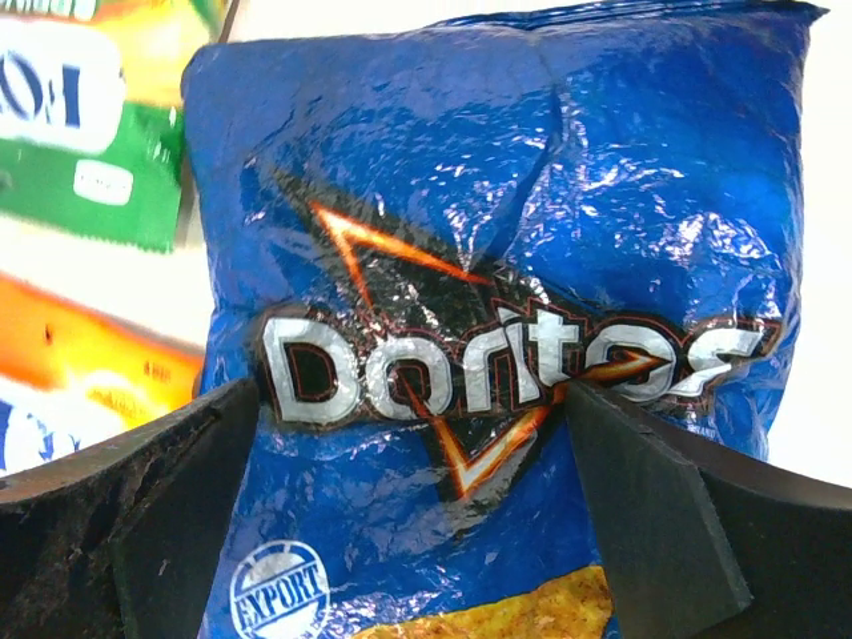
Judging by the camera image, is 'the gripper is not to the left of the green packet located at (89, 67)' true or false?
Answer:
true
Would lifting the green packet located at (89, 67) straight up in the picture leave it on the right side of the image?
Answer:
no
